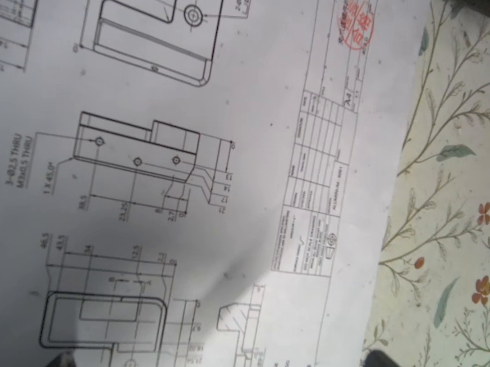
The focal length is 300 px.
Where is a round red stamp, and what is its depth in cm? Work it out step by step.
Location: (359, 16)
Endpoints: (351, 48), (360, 0)
Apparent span = sqrt((360 - 351)^2 + (48 - 0)^2) = 49 px
True span ≈ 2.2 cm
Distance from the camera = focal length * true span / apparent span = 300 * 2.2 / 49 = 13.5 cm
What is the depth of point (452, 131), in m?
0.17
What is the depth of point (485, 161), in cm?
18.8
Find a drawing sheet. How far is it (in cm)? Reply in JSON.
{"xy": [100, 153], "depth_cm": 10.5}
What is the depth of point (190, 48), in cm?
11.5
